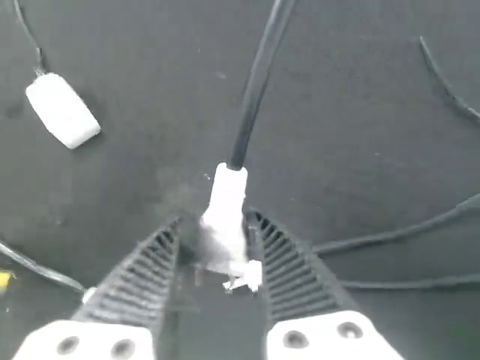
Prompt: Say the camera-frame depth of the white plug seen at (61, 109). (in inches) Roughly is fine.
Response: 10 inches

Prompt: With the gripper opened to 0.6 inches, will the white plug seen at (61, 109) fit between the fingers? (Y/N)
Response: N

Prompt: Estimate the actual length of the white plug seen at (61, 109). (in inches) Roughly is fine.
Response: 2 inches

